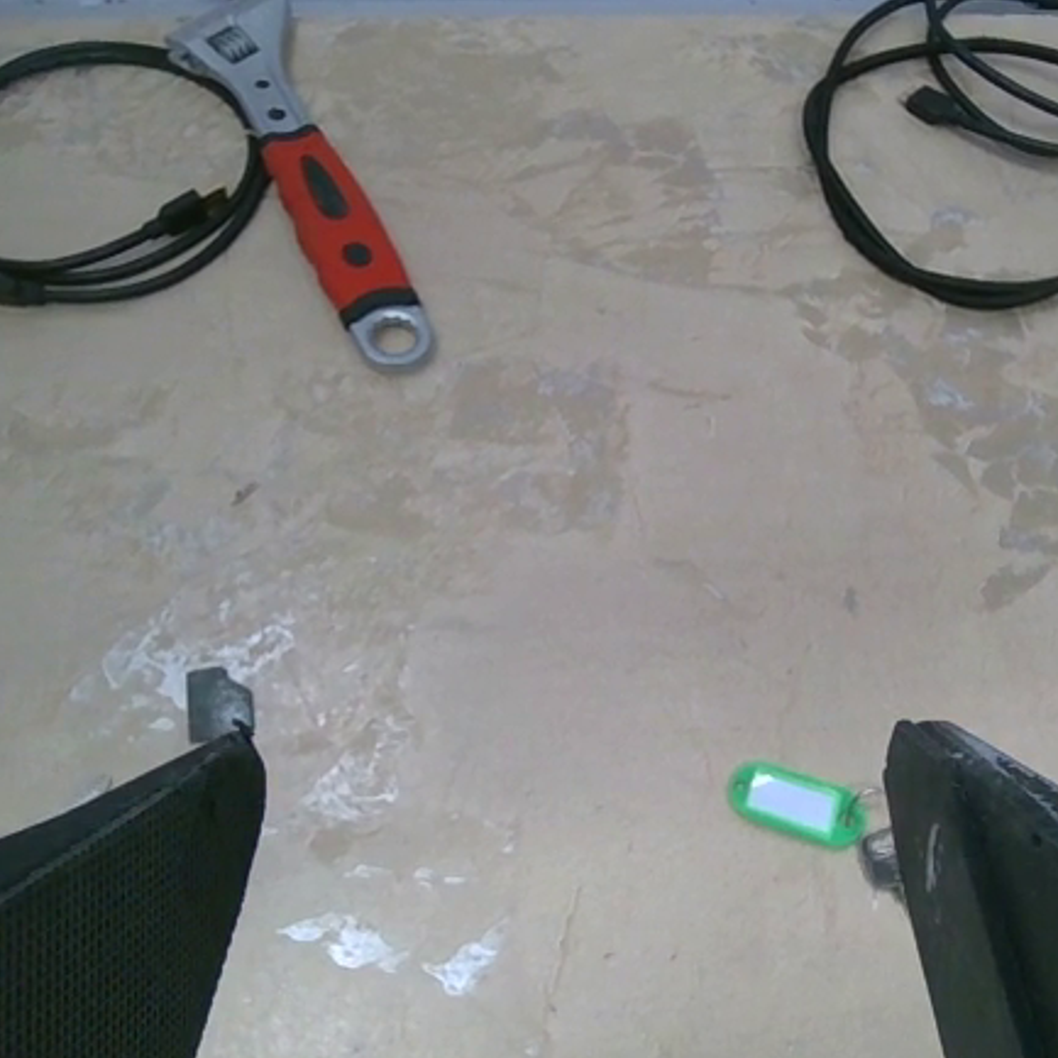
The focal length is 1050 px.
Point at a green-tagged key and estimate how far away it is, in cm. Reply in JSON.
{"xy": [792, 802], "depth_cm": 37.0}
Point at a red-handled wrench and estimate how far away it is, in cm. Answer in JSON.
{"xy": [230, 45], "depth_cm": 49.2}
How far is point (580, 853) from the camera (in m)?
0.362
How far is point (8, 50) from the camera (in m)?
0.503
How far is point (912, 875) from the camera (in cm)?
13.8
